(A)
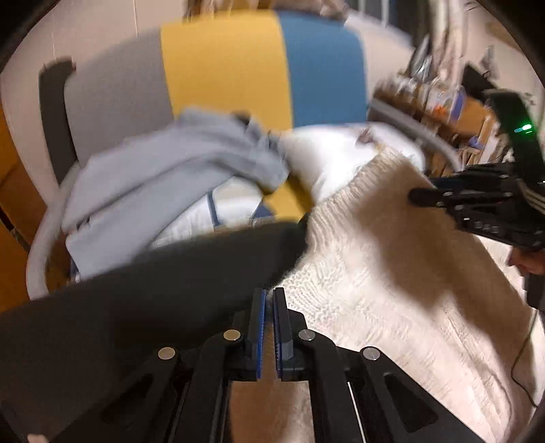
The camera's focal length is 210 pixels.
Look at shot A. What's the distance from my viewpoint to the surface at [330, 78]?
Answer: 0.563 m
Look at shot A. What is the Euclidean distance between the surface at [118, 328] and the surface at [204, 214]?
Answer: 0.282 m
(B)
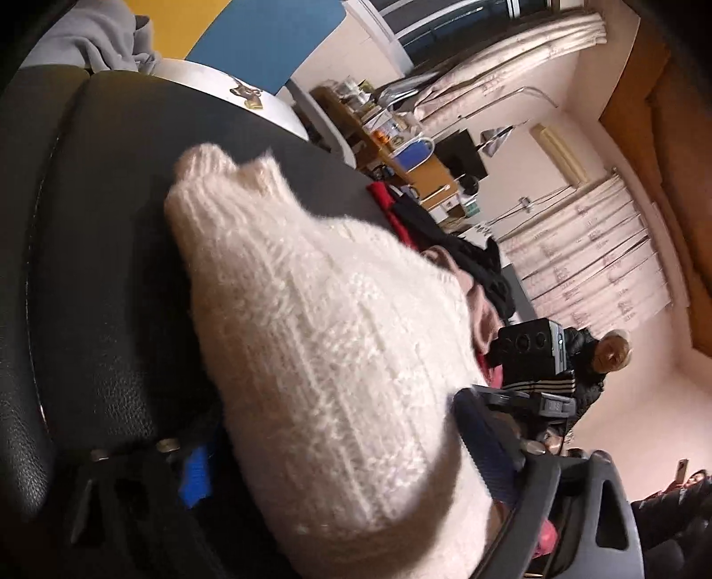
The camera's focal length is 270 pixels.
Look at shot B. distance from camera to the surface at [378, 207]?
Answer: 0.500 m
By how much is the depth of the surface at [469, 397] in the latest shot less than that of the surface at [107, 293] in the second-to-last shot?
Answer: 0.078 m
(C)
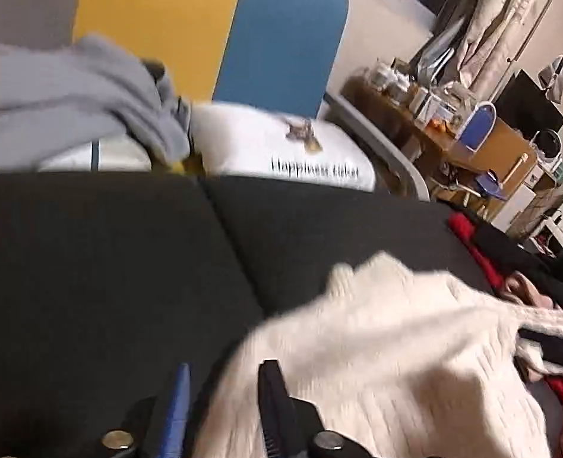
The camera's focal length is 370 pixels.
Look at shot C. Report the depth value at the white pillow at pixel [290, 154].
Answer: 0.763 m
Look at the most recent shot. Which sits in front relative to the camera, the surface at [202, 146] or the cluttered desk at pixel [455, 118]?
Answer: the surface at [202, 146]
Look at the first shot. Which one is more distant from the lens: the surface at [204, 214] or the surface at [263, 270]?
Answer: the surface at [204, 214]
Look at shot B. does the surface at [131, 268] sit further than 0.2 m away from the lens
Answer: no
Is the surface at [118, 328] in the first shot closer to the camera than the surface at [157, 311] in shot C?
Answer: yes
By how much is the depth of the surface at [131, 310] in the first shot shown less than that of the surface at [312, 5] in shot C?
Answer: 0.708 m
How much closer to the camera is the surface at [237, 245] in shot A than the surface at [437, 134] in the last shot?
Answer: 1.130 m
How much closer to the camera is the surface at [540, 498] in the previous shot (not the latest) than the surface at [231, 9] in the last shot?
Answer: 0.720 m
